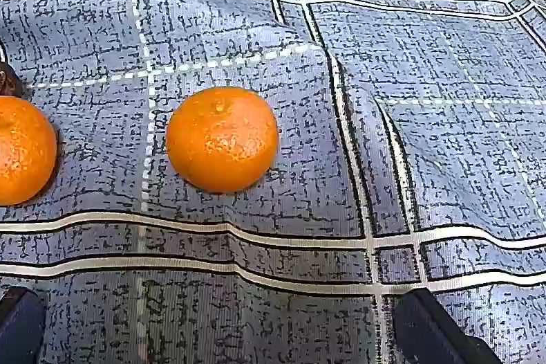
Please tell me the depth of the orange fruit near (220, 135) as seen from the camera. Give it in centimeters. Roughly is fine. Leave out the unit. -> 12
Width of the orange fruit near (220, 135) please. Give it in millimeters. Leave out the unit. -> 33
